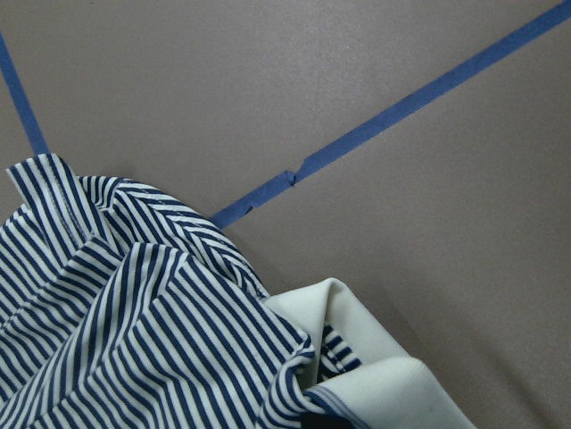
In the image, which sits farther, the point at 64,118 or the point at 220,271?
the point at 64,118

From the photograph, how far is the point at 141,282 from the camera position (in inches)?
8.28

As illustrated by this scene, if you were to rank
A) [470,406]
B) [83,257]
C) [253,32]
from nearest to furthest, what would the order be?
[470,406]
[83,257]
[253,32]

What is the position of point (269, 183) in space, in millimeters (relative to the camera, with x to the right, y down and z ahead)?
(-9, -16, 230)

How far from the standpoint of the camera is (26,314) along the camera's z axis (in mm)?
215

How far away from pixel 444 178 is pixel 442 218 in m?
0.021

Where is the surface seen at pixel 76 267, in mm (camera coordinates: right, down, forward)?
(-107, 28, 210)

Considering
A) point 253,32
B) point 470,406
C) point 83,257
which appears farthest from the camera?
point 253,32

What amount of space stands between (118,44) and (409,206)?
0.698ft

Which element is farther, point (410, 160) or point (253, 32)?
point (253, 32)

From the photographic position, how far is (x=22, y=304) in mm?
230

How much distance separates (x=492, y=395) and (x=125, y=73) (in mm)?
273

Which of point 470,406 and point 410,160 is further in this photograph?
point 410,160

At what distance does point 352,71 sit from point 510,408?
18.7 cm

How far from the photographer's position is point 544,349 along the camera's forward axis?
0.187 m

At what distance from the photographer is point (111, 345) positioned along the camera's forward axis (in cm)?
20.5

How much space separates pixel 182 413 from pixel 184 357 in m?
0.026

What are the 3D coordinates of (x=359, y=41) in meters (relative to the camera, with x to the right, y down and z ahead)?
(0.042, -0.099, 0.239)

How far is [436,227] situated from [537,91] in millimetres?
89

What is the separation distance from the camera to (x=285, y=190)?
22.7 cm

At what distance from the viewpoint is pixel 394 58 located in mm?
233

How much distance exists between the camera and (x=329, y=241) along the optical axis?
0.217m

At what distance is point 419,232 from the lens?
0.686 ft
